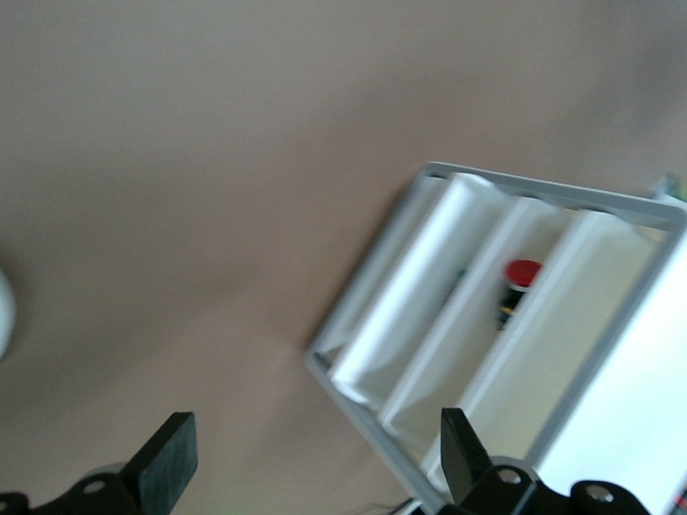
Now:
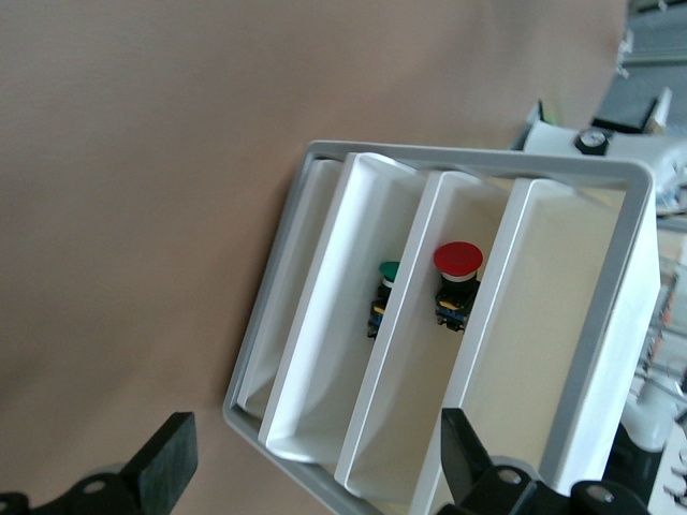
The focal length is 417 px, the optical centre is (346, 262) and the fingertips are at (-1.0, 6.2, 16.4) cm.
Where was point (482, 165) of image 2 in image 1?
[559, 196]
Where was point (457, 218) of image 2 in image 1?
[534, 240]
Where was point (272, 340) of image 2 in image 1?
[356, 312]
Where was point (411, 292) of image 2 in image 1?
[475, 293]
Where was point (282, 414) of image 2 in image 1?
[350, 366]
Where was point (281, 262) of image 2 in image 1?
[380, 250]
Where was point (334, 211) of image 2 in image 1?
[431, 217]
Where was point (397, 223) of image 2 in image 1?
[482, 238]
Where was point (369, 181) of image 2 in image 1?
[467, 199]
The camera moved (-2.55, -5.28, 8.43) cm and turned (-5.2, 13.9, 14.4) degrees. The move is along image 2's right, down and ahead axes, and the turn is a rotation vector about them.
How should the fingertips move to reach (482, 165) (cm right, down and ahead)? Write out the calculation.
Same point in image 1: (559, 196)
Lens distortion: small
With the camera's turn undone = (559, 196) rotated by (5.2, -13.9, -14.4) degrees = (422, 128)
Shift in x = 422 - 482 = -60 px
Pixels from centre = 422 - 346 = 76 px
Depth = (focal length · move right - pixels from centre · move ahead) / shift = (417 · (-2.55) - 76 · 8.43) / (-60) = (-1063.35 - 640.68) / (-60) = -1704.03 / (-60) = 28.4 cm
Right of the camera = (x - centre x) · depth / focal length = (482 - 346) · 28.4 / 417 = 9.3 cm
Down from the camera = (y - centre y) · depth / focal length = (165 - 262) · 28.4 / 417 = -6.6 cm
Offset = (right, down, depth) - fingertips = (9.3, -6.6, 28.4) - (-1.0, 6.2, 16.4) = (10.3, -12.8, 12.0) cm
Between the fingers? no
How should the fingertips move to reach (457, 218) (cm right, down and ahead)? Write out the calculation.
Same point in image 1: (534, 240)
Lens distortion: small
With the camera's turn undone = (534, 240) rotated by (5.2, -13.9, -14.4) degrees = (410, 174)
Shift in x = 410 - 457 = -47 px
Pixels from centre = 410 - 346 = 64 px
Depth = (focal length · move right - pixels from centre · move ahead) / shift = (417 · (-2.55) - 64 · 8.43) / (-47) = (-1063.35 - 539.52) / (-47) = -1602.87 / (-47) = 34.1 cm
Right of the camera = (x - centre x) · depth / focal length = (457 - 346) · 34.1 / 417 = 9.1 cm
Down from the camera = (y - centre y) · depth / focal length = (218 - 262) · 34.1 / 417 = -3.6 cm
Offset = (right, down, depth) - fingertips = (9.1, -3.6, 34.1) - (-1.0, 6.2, 16.4) = (10.1, -9.8, 17.7) cm
Between the fingers? no
